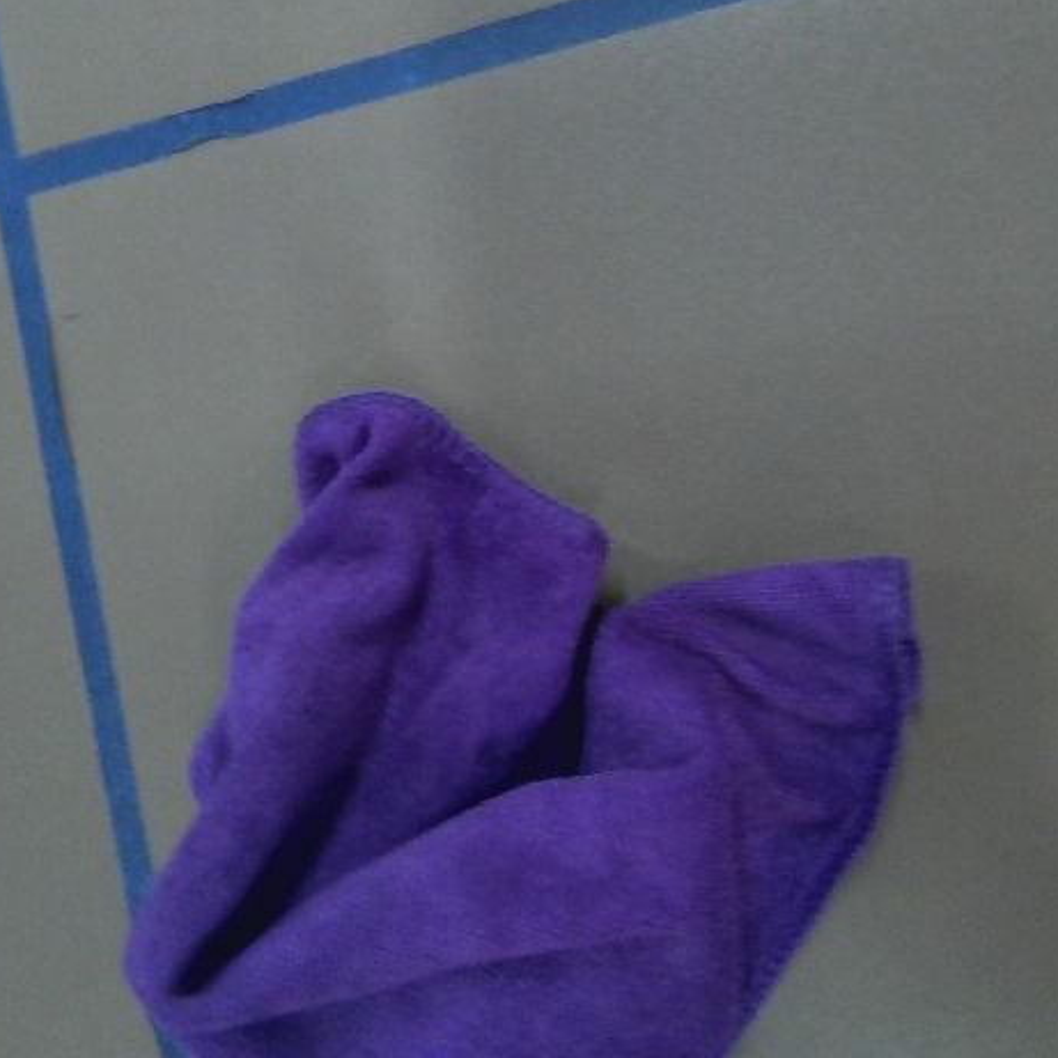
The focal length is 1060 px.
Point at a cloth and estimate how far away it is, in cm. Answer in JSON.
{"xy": [515, 818], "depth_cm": 19.5}
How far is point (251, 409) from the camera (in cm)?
26.6
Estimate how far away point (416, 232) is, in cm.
25.3
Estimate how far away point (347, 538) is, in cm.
23.3
